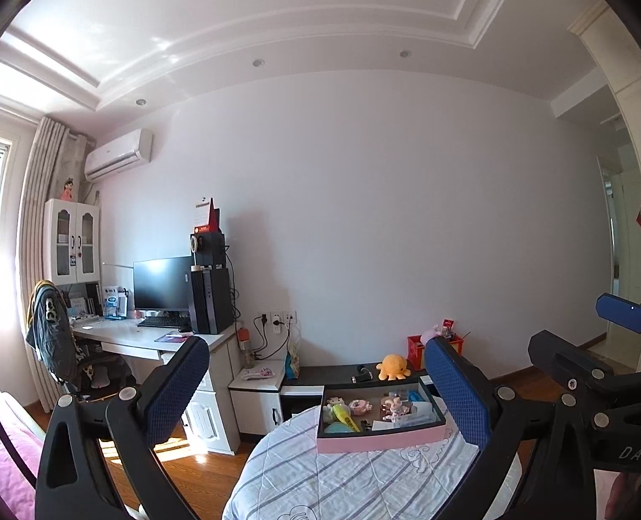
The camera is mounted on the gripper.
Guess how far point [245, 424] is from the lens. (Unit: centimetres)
The depth of point [245, 424] is 130.0 cm.
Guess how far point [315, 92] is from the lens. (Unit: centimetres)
The depth of point [315, 92] is 169.5 cm.
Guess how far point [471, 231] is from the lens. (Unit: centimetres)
The depth of point [471, 231] is 163.5 cm.
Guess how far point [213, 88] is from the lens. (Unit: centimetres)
The depth of point [213, 88] is 169.5 cm.
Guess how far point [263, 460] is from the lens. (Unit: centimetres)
The depth of point [263, 460] is 41.6 cm.
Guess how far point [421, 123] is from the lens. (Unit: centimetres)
The depth of point [421, 123] is 166.0 cm.
